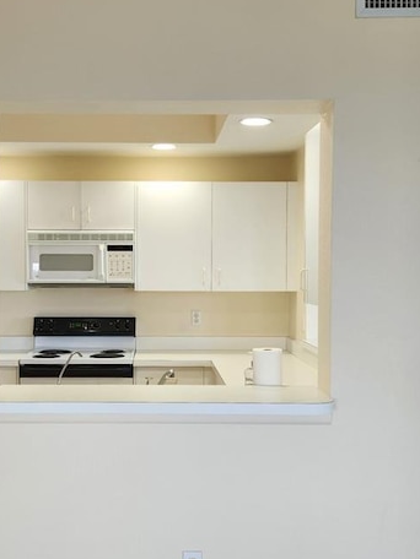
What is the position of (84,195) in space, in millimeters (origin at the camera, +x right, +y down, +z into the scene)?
(-902, -600, 4263)

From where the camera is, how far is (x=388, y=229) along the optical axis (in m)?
2.24

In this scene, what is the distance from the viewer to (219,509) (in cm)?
217

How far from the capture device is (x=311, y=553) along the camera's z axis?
2.19 m

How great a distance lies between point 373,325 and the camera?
7.33ft

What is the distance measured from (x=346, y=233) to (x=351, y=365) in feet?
1.56

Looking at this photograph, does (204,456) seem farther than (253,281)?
No

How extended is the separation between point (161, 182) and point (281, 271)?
1.08m

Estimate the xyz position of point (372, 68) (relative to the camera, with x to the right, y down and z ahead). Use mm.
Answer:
(569, -749, 2225)

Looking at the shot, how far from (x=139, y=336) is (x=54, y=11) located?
2.87 metres

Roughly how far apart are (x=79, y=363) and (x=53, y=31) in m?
2.54

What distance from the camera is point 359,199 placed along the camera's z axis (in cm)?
223

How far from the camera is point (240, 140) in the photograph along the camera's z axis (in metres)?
3.83

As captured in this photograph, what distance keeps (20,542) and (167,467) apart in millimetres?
592

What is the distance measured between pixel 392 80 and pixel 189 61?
2.37 feet

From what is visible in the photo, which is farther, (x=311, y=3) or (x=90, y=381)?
(x=90, y=381)

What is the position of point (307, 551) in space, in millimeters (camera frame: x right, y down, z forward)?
(345, 973, 2185)

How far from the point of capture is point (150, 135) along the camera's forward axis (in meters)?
3.87

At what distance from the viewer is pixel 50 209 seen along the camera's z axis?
4.23 meters

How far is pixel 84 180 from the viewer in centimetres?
437
